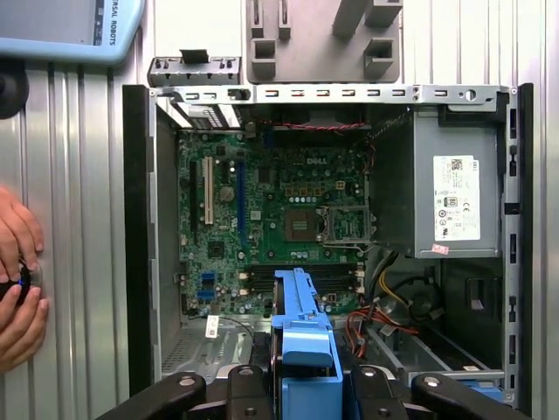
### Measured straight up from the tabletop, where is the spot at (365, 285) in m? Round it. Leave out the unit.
0.02

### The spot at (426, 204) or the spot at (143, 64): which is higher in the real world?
spot at (426, 204)

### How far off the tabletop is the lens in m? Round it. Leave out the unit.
0.47

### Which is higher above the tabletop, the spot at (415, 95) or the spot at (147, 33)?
spot at (415, 95)

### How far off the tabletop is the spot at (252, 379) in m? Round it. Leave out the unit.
0.37

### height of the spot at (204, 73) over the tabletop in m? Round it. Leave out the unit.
0.14

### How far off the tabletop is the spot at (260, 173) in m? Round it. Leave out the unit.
0.02

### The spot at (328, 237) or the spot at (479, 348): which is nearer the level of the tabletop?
spot at (328, 237)

